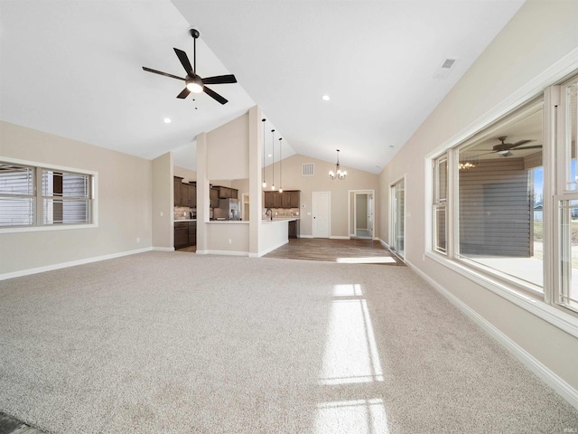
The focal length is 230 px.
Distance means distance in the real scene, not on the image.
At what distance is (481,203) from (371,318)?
210 centimetres

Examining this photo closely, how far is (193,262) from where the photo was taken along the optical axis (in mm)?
5387

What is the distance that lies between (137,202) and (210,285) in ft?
15.1

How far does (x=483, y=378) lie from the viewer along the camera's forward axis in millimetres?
1597

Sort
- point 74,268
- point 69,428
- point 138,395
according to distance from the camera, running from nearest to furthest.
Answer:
point 69,428 → point 138,395 → point 74,268

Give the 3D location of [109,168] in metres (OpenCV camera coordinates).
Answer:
(-4.57, -1.23, 5.89)

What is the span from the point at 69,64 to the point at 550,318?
19.7ft

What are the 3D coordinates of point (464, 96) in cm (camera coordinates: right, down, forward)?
(199, -137, 262)

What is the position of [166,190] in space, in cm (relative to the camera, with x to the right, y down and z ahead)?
(-371, -81, 702)

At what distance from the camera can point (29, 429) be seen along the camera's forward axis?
1226 millimetres

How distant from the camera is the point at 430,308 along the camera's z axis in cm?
277

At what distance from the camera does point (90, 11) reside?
9.20ft

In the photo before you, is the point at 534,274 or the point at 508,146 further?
the point at 508,146

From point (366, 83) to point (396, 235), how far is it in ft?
16.0

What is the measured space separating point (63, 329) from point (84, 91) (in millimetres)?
3787

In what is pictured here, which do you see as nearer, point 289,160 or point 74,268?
point 74,268

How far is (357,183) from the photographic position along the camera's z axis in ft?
32.4

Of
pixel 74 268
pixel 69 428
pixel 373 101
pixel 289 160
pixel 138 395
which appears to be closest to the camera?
pixel 69 428

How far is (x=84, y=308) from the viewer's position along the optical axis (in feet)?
9.12

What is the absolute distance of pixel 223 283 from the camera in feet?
12.5

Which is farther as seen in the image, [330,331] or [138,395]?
[330,331]

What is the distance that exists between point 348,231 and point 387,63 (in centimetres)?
782

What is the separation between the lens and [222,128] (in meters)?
6.42
